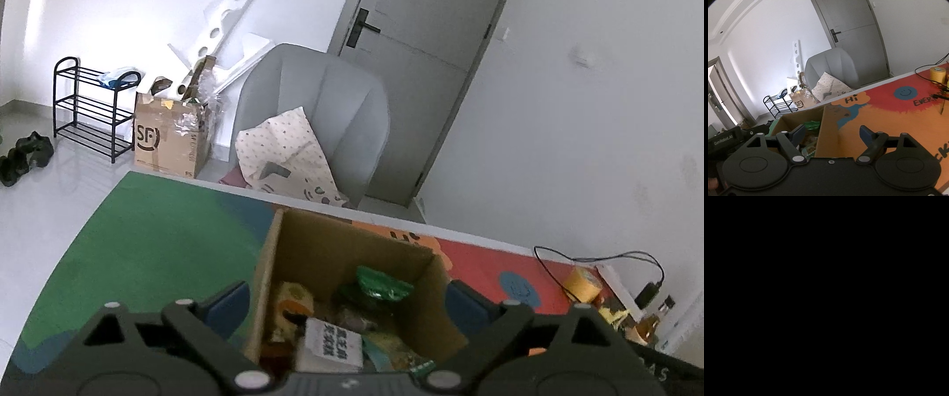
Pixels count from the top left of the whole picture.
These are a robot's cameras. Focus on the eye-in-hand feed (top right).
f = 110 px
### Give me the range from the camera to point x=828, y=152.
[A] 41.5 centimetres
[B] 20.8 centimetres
B

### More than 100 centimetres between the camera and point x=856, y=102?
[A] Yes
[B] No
B

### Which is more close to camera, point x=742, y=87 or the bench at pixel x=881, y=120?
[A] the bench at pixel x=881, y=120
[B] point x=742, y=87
A

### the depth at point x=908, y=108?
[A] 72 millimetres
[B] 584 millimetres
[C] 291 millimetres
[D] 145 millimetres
C

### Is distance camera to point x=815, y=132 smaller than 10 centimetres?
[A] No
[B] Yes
A

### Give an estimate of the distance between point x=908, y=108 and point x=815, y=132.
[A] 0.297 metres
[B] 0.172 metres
A

